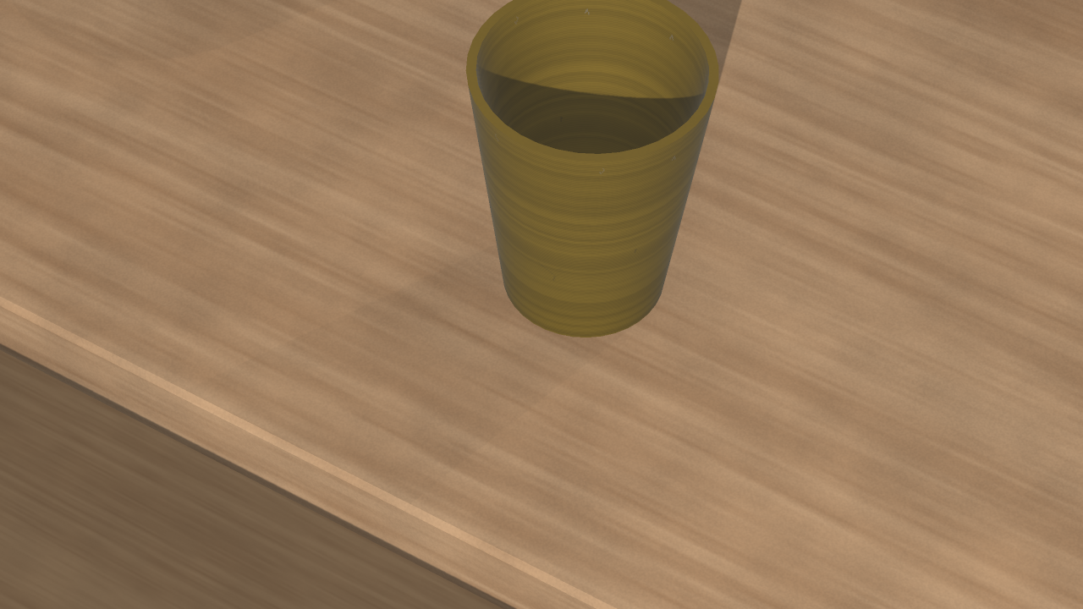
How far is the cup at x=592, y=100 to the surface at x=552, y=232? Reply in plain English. My estimate is 6 cm.
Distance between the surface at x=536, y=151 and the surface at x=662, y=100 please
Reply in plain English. roughly 7 cm
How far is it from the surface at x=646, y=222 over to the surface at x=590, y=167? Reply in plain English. Looks like 4 cm.
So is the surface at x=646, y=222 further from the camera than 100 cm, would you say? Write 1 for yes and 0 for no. 0
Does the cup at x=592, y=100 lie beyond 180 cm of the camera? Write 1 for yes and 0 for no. 0
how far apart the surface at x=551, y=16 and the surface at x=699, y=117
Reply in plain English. About 7 cm.
